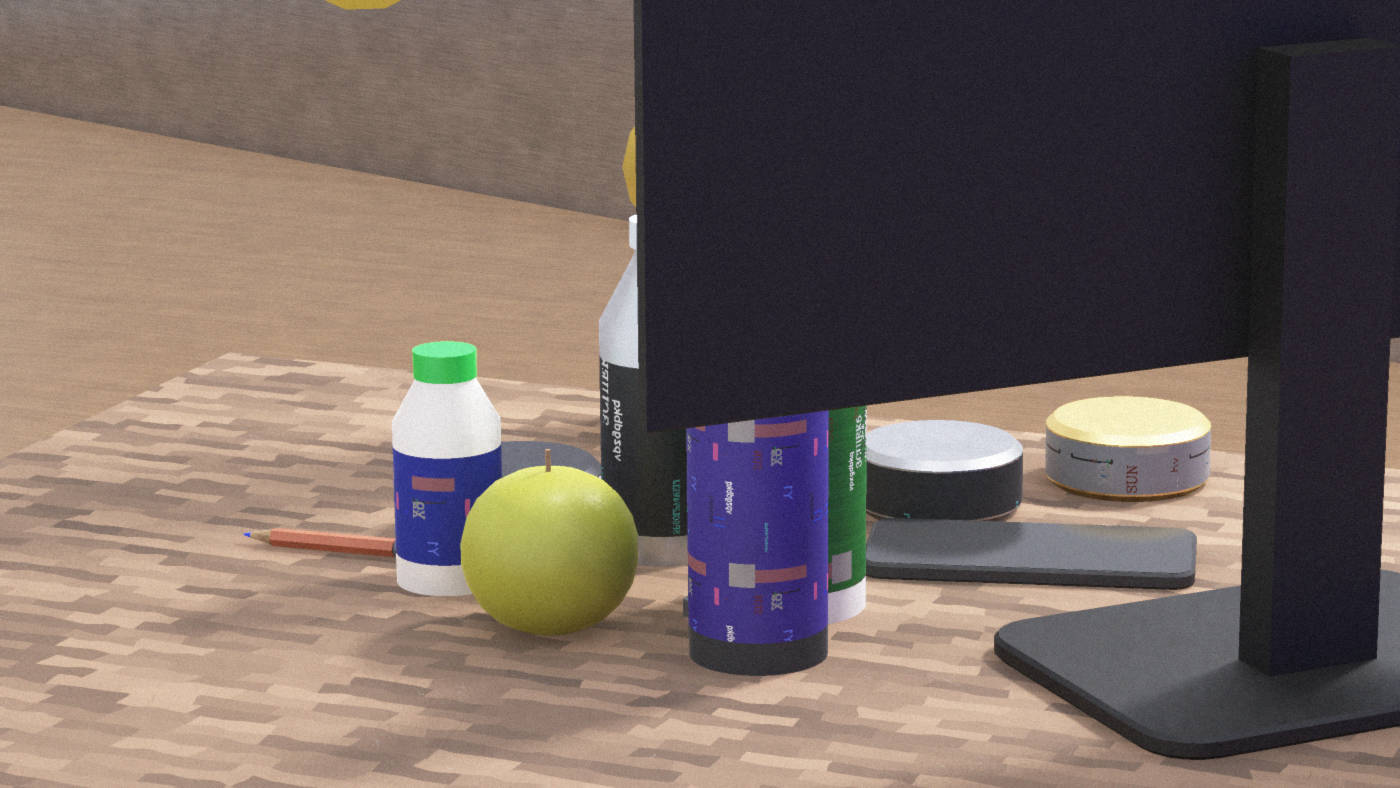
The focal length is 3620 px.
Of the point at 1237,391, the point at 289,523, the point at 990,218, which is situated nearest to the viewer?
the point at 990,218

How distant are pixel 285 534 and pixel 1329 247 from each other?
0.551 meters

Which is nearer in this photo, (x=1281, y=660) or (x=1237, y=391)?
(x=1281, y=660)

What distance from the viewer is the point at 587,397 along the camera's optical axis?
205.3 cm

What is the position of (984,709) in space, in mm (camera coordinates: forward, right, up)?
(1551, 122, -135)

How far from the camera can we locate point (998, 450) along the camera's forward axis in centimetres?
181.3

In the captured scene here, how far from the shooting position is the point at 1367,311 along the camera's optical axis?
5.035 ft

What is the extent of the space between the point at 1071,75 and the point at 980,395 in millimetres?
3023

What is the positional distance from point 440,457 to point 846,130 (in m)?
0.334

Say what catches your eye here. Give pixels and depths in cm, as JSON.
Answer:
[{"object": "pencil", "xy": [326, 541], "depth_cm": 177.2}]

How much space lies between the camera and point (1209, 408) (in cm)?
442.5

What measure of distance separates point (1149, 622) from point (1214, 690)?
0.303ft

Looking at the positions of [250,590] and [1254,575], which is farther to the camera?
[250,590]

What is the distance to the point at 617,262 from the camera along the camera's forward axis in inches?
205.54

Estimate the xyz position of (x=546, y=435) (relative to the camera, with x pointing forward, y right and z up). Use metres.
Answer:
(1.977, -0.084, -0.023)

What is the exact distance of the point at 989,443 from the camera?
1826mm

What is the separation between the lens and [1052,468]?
6.127ft

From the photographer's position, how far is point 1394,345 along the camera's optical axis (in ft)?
15.187
